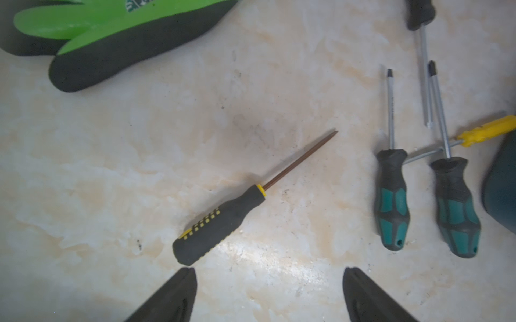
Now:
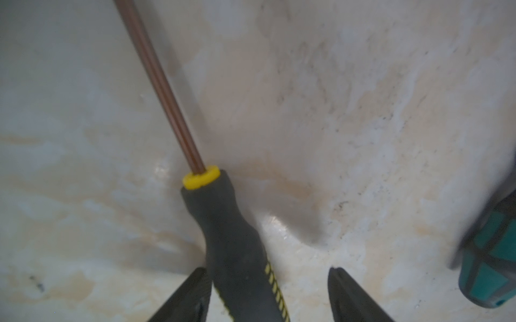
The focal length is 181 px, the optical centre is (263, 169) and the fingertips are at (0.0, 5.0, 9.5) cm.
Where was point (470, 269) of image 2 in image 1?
[379, 226]
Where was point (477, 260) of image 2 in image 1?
[379, 218]
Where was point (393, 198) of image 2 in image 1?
[314, 186]
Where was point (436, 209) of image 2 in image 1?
[344, 191]
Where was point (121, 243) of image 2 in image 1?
[179, 218]
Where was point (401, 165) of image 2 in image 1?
[311, 167]
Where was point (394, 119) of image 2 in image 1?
[298, 147]
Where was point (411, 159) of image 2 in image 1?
[315, 164]
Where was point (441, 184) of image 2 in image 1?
[339, 175]
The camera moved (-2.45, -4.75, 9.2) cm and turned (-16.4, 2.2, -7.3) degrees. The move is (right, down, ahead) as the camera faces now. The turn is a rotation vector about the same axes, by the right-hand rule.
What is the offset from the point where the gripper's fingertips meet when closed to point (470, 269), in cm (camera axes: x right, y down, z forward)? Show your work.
Same point in image 1: (379, 226)
Lens distortion: small
With the camera's turn undone = (379, 226) rotated by (16.4, -2.2, 7.3) degrees = (359, 184)
Shift in x = 359 - 470 = -111 px
Pixels from centre = 359 - 263 = 96 px
Depth = (focal length * move right - pixels from centre * move ahead) / shift = (181 * (-2.45) - 96 * 9.2) / (-111) = (-443.45 - 883.2) / (-111) = -1326.65 / (-111) = 12.0 cm
Right of the camera: about 13.9 cm
Down from the camera: about 6.2 cm
Offset = (right, down, depth) - fingertips = (13.9, 6.2, 12.0) - (0.0, 5.0, 9.5) = (13.9, 1.2, 2.5) cm
Between the fingers? no
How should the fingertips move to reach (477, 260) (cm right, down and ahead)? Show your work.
Same point in image 1: (379, 218)
Lens distortion: small
With the camera's turn undone = (379, 218) rotated by (16.4, -2.2, 7.3) degrees = (361, 178)
Shift in x = 361 - 477 = -116 px
Pixels from centre = 361 - 263 = 98 px
Depth = (focal length * move right - pixels from centre * move ahead) / shift = (181 * (-2.45) - 98 * 9.2) / (-116) = (-443.45 - 901.6) / (-116) = -1345.05 / (-116) = 11.6 cm
Right of the camera: about 13.8 cm
Down from the camera: about 5.4 cm
Offset = (right, down, depth) - fingertips = (13.8, 5.4, 11.6) - (0.0, 5.0, 9.5) = (13.8, 0.4, 2.1) cm
Between the fingers? no
